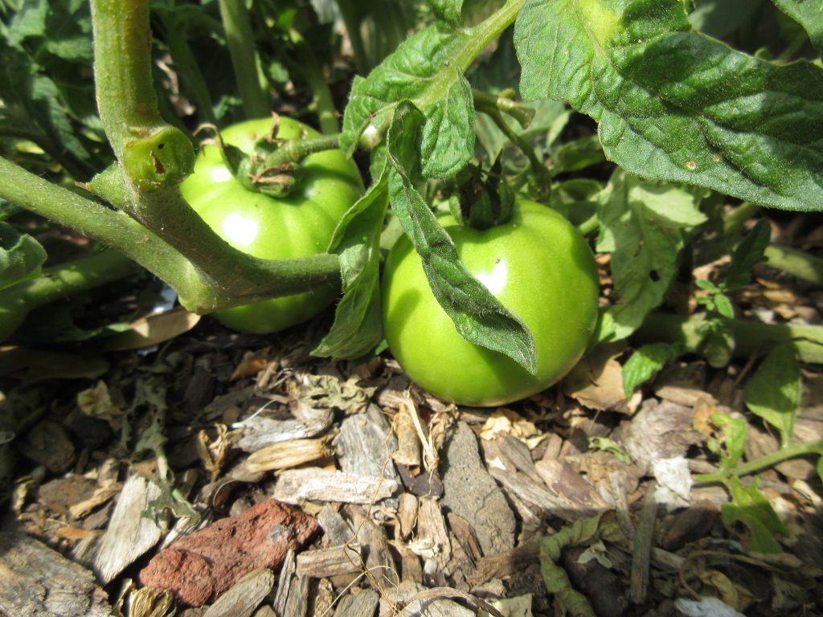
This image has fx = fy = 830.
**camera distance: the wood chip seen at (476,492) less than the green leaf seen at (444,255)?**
no

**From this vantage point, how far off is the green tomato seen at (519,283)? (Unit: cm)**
It's 24.3 centimetres away.

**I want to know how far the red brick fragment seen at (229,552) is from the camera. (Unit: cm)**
Looks like 24.6 centimetres.

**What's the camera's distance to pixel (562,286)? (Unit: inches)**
Its depth is about 9.8 inches.

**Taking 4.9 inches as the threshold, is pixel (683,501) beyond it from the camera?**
yes

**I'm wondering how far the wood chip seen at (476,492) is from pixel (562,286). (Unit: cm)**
7.2 centimetres

